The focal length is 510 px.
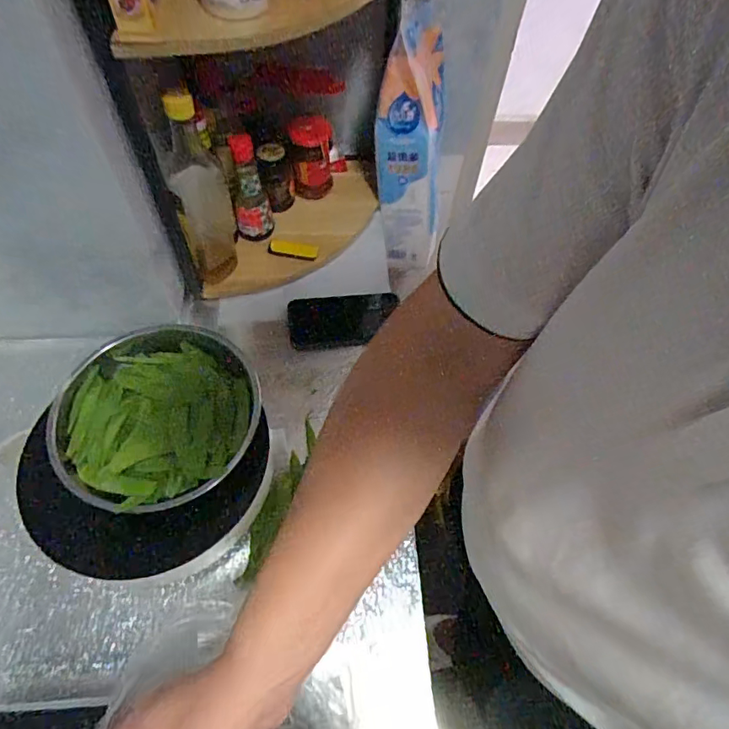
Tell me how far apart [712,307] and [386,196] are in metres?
0.669

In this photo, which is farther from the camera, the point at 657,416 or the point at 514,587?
the point at 514,587

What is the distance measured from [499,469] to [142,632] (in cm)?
41.1

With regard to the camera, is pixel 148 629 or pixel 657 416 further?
pixel 148 629

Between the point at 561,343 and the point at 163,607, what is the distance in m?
0.485

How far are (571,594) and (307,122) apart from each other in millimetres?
679

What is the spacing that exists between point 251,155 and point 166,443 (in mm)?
419

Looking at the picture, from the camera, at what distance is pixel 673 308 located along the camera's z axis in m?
0.206

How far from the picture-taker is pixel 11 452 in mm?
586

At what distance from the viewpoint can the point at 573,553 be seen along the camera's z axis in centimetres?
28.9

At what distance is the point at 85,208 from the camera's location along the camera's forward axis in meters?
0.584

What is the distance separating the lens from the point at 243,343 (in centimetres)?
69.4

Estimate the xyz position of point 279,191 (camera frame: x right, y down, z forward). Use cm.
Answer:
(-12.7, -25.9, 75.9)

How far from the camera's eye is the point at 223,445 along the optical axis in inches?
20.88

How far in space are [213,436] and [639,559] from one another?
411 millimetres

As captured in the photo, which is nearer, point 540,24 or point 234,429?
point 234,429

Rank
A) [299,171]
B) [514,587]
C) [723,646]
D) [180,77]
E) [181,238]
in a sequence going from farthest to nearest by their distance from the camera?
[299,171], [181,238], [180,77], [514,587], [723,646]

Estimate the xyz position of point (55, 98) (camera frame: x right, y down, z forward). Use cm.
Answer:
(-29.0, -25.0, 47.4)

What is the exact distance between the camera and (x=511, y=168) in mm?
299

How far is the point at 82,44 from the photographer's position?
0.431 m

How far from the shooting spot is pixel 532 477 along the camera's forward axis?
1.021 feet

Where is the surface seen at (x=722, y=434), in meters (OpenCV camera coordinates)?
(0.137, 0.027, 0.193)

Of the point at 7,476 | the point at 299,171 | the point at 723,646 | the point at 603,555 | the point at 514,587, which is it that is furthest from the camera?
the point at 299,171
